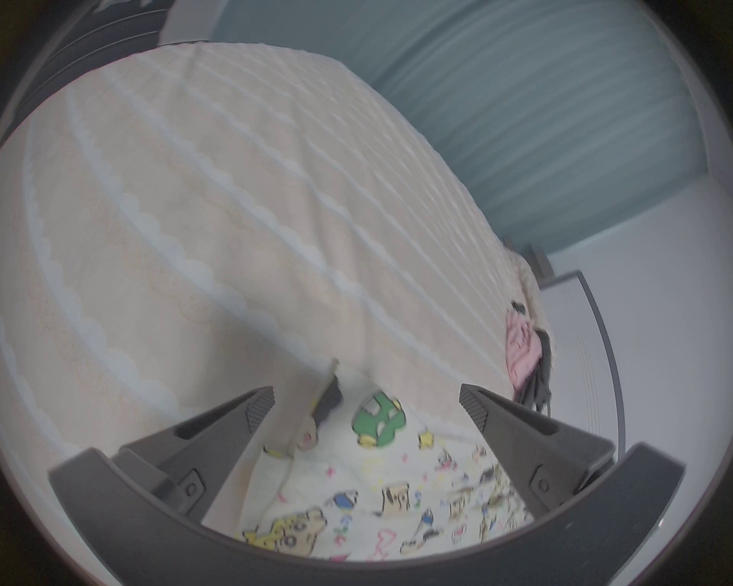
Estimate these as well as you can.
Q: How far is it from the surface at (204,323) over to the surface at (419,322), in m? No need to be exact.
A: It comes to 0.22 m.
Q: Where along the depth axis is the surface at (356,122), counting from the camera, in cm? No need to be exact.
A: I'd estimate 36 cm.
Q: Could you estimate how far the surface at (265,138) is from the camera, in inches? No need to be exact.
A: I'd estimate 7 in.
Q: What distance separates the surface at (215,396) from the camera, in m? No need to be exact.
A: 0.09 m or so.
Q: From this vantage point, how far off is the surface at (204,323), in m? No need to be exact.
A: Maybe 0.11 m.
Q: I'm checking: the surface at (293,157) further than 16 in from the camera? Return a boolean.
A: false
